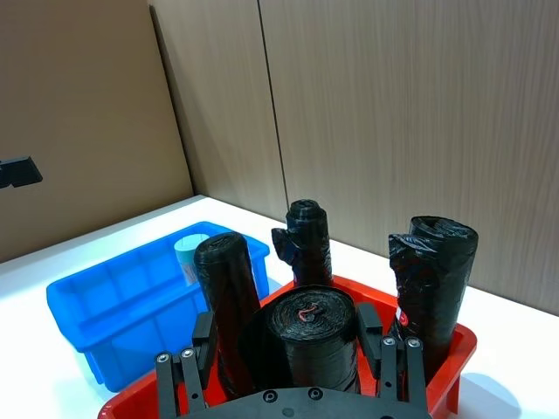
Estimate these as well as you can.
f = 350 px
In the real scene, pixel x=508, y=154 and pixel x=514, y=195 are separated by 4.5 cm, point to point.
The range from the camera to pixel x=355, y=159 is 51.4 cm.
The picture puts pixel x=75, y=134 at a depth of 78.1 cm.
